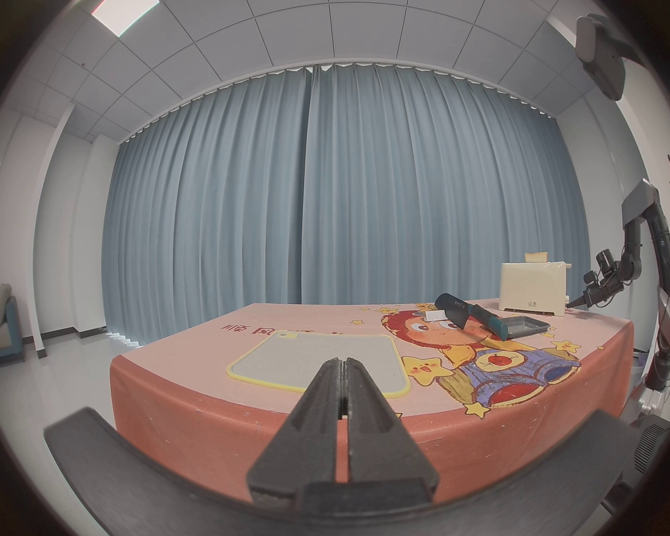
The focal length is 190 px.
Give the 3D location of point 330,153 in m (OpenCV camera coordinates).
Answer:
(-0.035, -0.818, 1.194)

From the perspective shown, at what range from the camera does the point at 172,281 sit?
4.259ft

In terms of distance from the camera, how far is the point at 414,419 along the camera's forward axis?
140mm

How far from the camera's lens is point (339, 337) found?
1.215 ft

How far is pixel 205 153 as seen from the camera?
1.267 m

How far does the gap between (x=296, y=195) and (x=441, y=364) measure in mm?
1230

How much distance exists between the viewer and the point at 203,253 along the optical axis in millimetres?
1276

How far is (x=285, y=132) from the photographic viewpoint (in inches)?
47.98

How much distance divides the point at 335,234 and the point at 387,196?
1.438ft

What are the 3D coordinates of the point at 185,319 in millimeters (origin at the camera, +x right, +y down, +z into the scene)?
(-1281, 441, 1295)

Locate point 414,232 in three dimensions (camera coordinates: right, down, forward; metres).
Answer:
(0.532, -0.238, 1.166)

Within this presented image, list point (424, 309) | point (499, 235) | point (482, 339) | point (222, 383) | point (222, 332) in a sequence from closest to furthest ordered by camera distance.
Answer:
1. point (222, 383)
2. point (482, 339)
3. point (222, 332)
4. point (424, 309)
5. point (499, 235)

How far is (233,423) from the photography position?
134mm

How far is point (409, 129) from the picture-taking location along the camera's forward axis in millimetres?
1151

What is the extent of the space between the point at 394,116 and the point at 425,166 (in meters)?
0.503

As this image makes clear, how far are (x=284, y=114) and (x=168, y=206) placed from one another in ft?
4.287

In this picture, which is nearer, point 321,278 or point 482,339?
point 482,339

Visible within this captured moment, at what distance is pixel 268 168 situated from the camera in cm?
120.2

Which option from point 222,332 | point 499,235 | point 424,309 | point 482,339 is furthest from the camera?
point 499,235

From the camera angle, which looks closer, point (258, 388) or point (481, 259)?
point (258, 388)

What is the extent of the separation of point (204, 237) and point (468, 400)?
1.676 metres

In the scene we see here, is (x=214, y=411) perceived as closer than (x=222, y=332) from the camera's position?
Yes

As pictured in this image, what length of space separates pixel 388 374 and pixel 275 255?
1.121m
